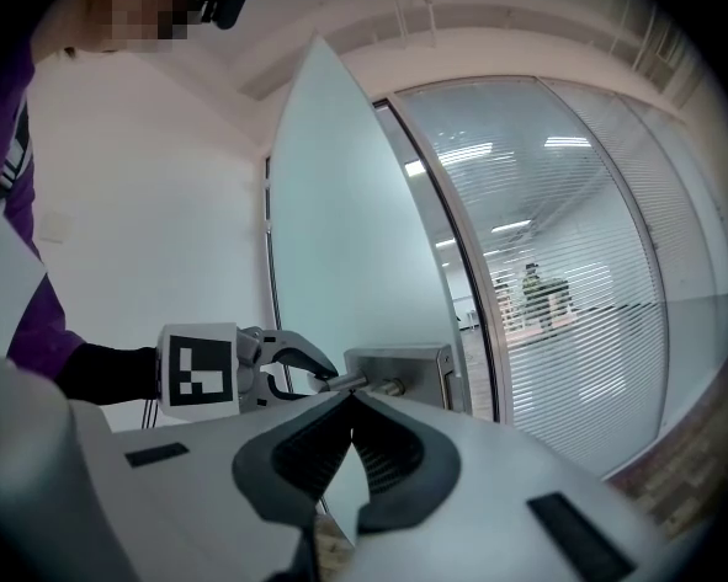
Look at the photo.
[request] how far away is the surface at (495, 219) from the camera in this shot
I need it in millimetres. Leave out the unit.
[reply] 617
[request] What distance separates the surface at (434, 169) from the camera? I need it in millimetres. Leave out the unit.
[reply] 711
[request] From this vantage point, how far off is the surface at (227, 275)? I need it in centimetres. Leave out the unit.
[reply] 69.2
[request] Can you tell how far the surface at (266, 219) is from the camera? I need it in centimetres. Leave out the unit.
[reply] 99.7
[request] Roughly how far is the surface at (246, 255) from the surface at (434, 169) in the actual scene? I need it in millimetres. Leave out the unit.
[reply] 961
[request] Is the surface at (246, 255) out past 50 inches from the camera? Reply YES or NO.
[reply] NO.
